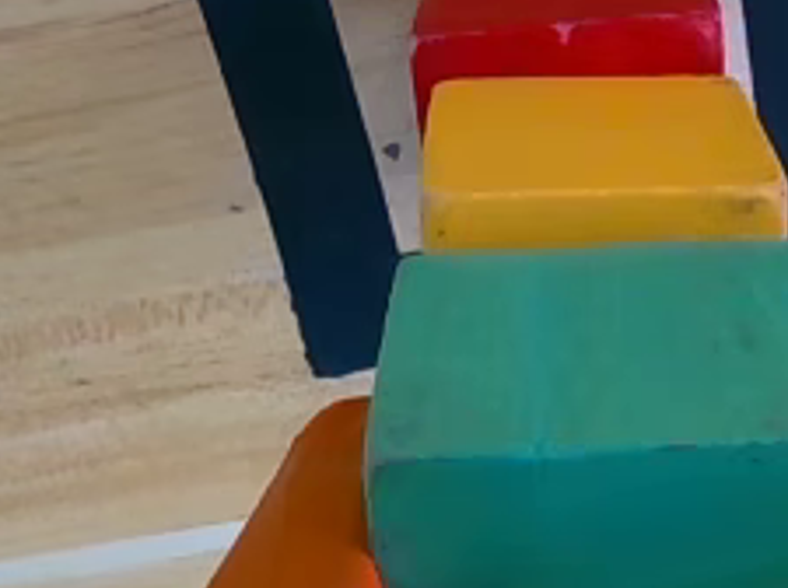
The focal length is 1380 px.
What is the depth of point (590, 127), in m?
0.15
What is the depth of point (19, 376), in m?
0.25
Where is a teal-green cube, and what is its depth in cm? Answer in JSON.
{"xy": [625, 449], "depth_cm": 11.1}
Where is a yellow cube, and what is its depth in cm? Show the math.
Location: (541, 162)
Edge pixels: (425, 164), (779, 164)
Size in the image = 779 - 425 = 354 px
Real size ≈ 3.8 cm
Distance from the camera = focal length × real size / size in the image = 1380 × 3.8 / 354 = 14.8 cm
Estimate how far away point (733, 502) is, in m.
0.11
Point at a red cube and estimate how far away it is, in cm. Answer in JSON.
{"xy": [586, 12], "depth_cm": 17.6}
